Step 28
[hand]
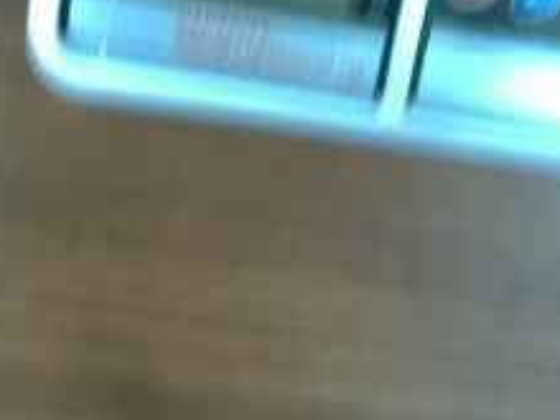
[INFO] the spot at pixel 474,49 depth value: 17.8 cm.
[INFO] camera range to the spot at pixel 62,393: 18.3 cm.
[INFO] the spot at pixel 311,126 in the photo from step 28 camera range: 18.9 cm.
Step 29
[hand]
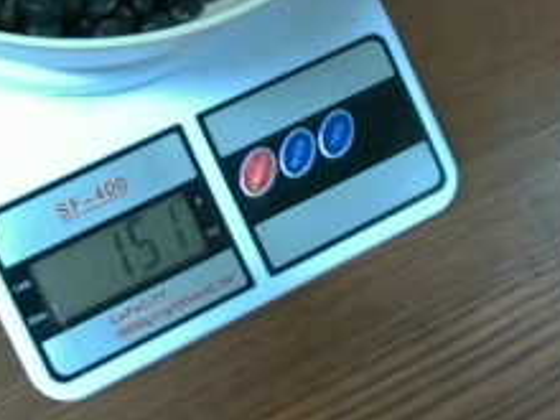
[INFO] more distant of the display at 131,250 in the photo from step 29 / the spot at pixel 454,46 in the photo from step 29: The spot at pixel 454,46 in the photo from step 29.
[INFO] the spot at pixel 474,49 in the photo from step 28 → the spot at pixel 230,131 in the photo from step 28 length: 5.5 cm.
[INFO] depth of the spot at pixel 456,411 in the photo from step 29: 29.0 cm.
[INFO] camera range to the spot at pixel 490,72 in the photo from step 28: 18.0 cm.
